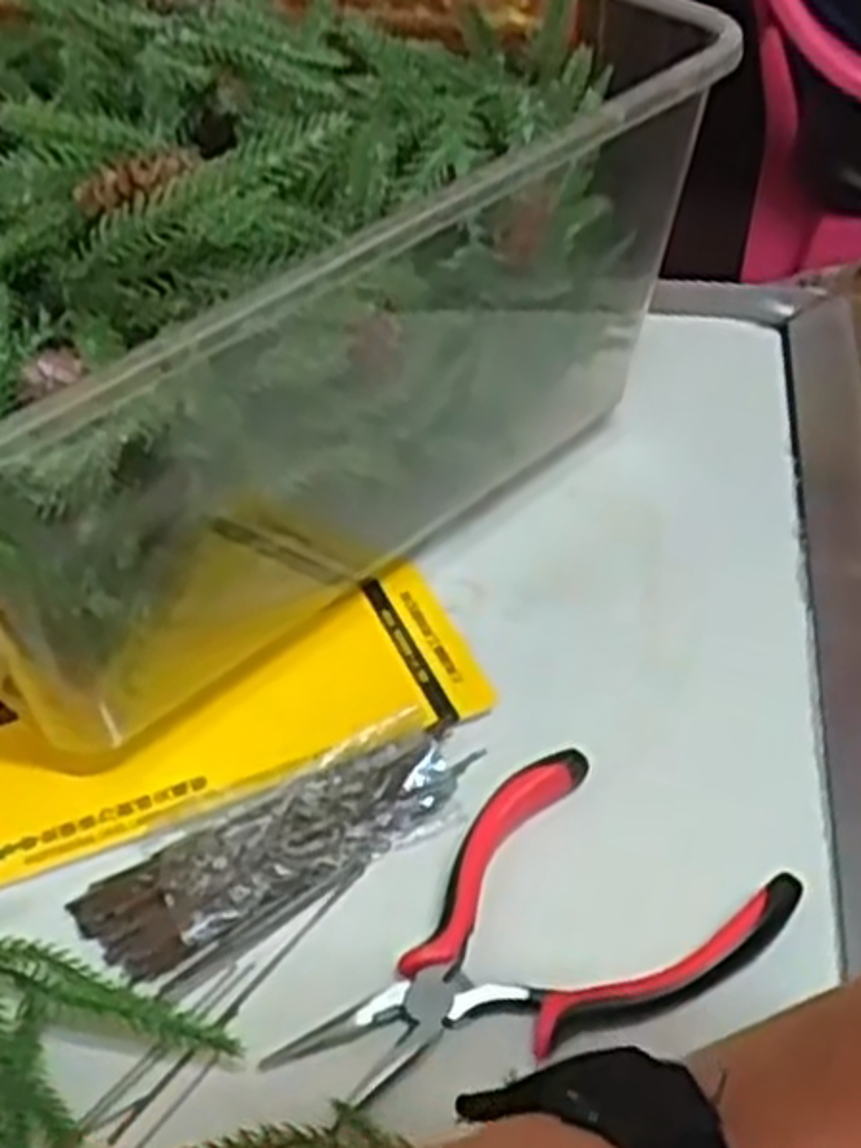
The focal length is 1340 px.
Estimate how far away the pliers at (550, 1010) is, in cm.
35.9
